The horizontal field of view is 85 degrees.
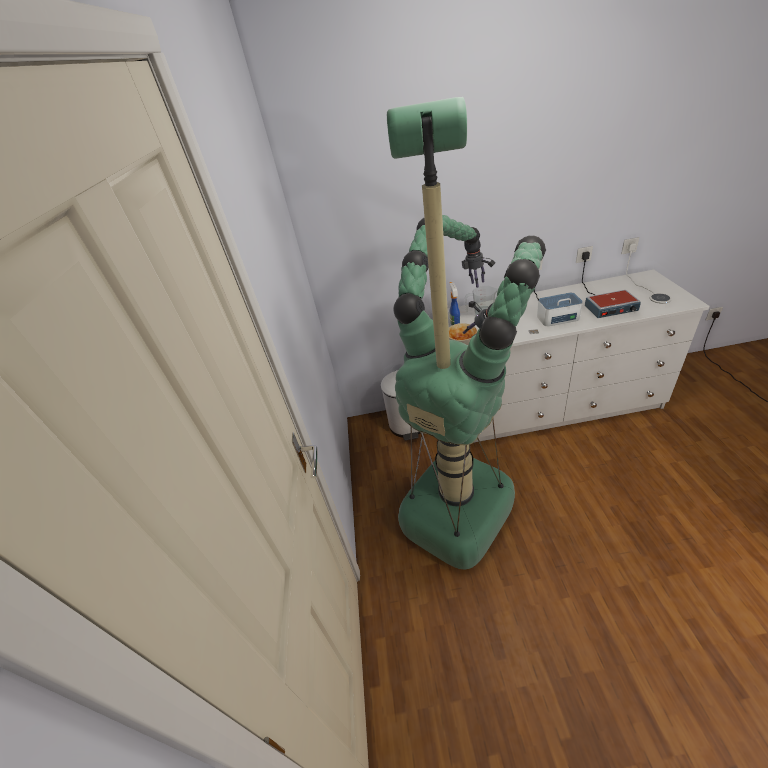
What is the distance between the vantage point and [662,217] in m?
2.25

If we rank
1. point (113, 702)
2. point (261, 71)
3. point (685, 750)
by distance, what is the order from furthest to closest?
point (261, 71), point (685, 750), point (113, 702)

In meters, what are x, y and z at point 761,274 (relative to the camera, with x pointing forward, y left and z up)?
(2.550, -2.307, 0.669)

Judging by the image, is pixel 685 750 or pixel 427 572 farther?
pixel 427 572

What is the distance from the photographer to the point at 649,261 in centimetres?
240.8

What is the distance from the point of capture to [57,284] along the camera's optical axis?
1.411ft

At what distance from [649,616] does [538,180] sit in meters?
2.01

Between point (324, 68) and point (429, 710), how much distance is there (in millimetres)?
2549

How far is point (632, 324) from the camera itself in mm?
2089

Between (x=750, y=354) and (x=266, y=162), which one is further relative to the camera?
(x=750, y=354)

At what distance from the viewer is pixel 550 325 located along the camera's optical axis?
6.953ft

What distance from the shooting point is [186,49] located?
95.8cm

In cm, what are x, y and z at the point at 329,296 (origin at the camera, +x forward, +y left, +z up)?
(231.7, 30.3, 48.6)

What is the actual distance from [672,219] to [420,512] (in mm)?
2070

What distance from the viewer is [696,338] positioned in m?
2.81

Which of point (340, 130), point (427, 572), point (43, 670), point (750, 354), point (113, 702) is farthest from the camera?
point (750, 354)

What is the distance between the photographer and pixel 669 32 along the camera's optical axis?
5.743 ft

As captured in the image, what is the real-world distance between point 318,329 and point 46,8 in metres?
1.83

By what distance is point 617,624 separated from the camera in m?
1.70

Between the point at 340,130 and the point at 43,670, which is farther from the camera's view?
the point at 340,130

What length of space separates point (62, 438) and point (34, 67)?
1.321 ft

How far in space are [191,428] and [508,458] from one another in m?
2.06

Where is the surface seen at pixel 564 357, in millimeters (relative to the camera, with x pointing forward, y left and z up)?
(2172, -939, 138)
